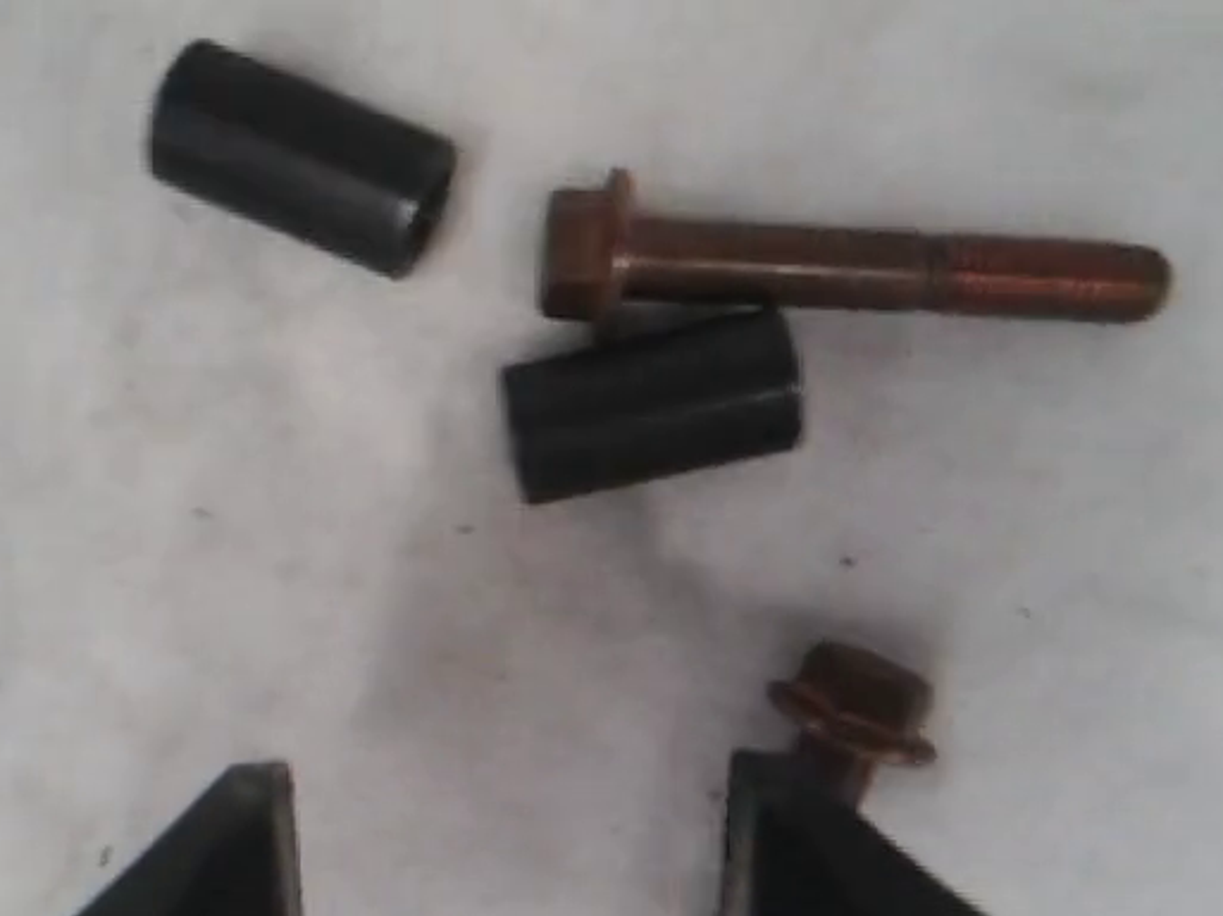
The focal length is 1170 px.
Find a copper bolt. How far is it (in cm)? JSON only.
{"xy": [852, 263], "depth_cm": 13.8}
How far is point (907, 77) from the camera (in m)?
0.145
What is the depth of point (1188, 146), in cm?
14.5
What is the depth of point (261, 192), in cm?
13.7
